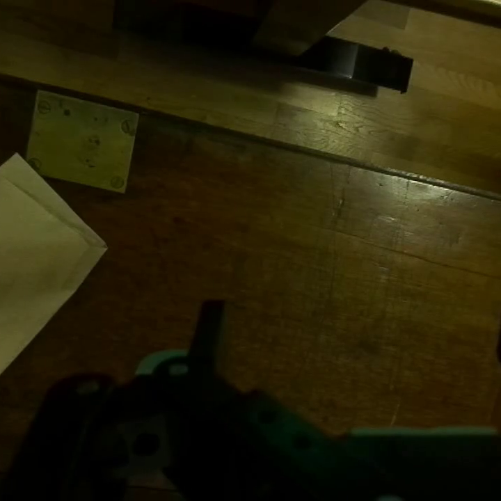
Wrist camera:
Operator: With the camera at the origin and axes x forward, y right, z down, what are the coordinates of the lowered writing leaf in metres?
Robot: 0.494, 0.132, 0.057
